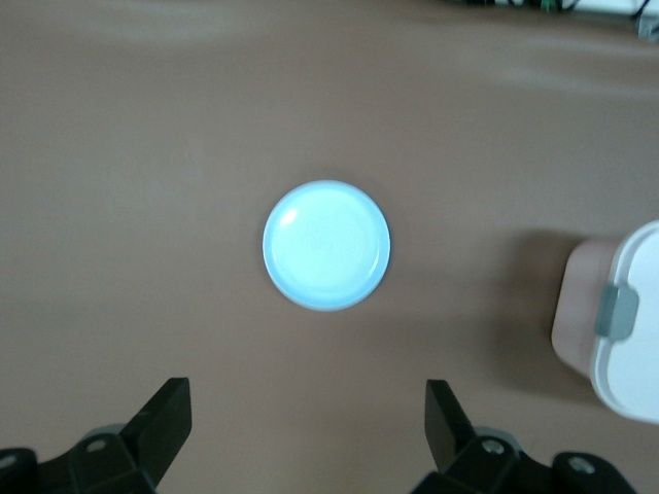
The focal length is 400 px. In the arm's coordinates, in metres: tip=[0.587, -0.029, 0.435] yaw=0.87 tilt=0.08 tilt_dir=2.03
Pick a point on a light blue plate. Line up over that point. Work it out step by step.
Light blue plate: pixel (326, 246)
Where the gripper would land: (317, 289)
Gap right in the image ≈ 0.016 m
Gap up in the image ≈ 0.065 m
Image right, in the arm's axes = (cos(yaw), sin(yaw)) = (cos(0.87), sin(0.87)) = (0.645, 0.764)
Image up, in the arm's axes = (-sin(yaw), cos(yaw)) = (-0.764, 0.645)
Move = gap right × image right + gap up × image up = 0.016 × (0.645, 0.764) + 0.065 × (-0.764, 0.645) = (-0.039, 0.054) m
New position = tip + move = (0.587, -0.029) + (-0.039, 0.054) = (0.548, 0.025) m
Distance to move = √((-0.039)² + 0.054²) = 0.067 m
Lined up to begin with (within 0.02 m)? 0.067 ≥ 0.02, so no
